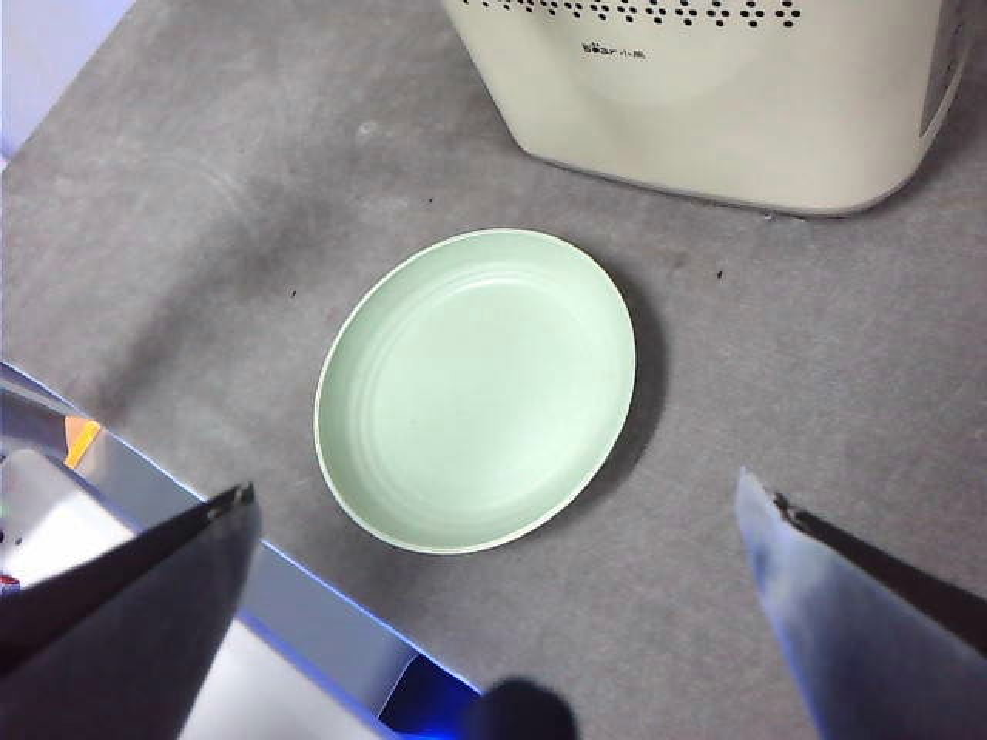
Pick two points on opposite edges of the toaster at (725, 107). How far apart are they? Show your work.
Actual size ≈ 23.6 cm
Edge pixels: (498, 107), (949, 107)
Size in the image = 949 - 498 = 451 px
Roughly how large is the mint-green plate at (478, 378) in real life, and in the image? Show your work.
Actual size ≈ 19.6 cm
Edge pixels: (350, 515), (599, 267)
Size in the image = √((599 - 350)² + (515 - 267)²) = 351 px
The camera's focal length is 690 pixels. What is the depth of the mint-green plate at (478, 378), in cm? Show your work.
Depth = focal length × actual size / size in the image = 690 × 19.6 / 351 = 38.5 cm
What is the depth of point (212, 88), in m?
0.66
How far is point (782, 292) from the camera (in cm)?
37.2
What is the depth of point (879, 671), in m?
0.09
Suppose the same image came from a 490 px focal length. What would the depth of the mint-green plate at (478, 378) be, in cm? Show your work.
Depth = focal length × actual size / size in the image = 490 × 19.6 / 351 = 27.4 cm
